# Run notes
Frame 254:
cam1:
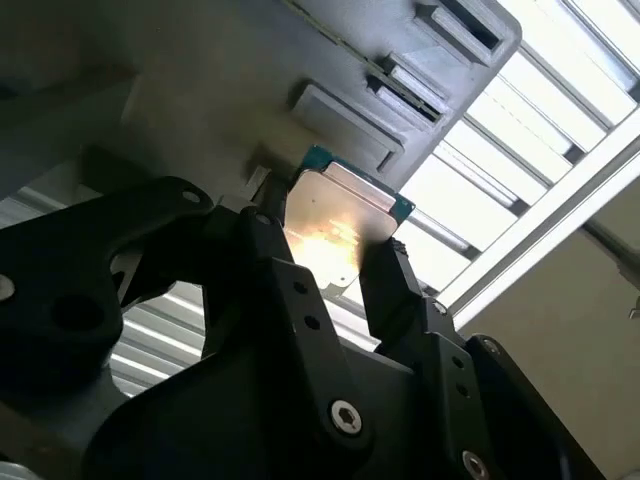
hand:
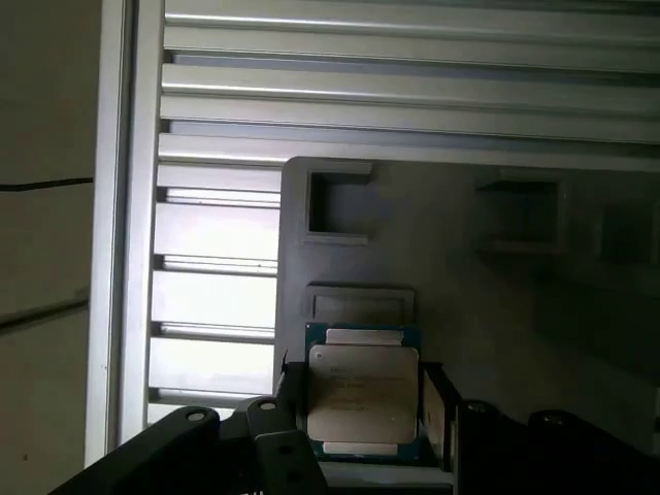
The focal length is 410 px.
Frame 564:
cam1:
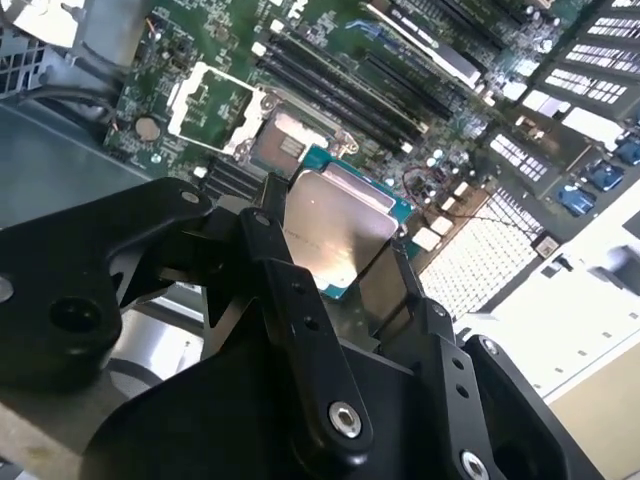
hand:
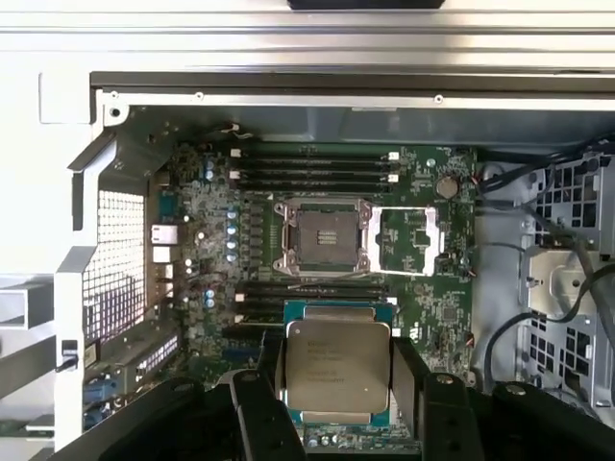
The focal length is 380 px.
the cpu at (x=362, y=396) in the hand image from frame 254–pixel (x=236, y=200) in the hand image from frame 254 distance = 13.5 cm
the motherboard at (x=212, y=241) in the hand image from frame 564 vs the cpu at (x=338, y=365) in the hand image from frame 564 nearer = the cpu
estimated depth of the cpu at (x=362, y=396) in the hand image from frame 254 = 15.5 cm
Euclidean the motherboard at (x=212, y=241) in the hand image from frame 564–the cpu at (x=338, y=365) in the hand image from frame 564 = 24.4 cm
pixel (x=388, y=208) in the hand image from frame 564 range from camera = 36.8 cm
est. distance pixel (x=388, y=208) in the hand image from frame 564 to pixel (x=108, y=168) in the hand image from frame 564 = 24.2 cm
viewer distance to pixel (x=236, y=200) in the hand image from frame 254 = 23.6 cm
